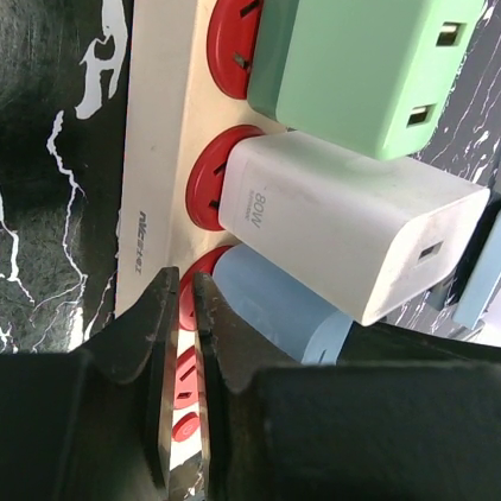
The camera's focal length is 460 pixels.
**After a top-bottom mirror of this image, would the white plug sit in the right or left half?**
Right

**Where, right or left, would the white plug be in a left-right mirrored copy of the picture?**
Left

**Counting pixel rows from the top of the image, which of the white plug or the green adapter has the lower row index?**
The green adapter

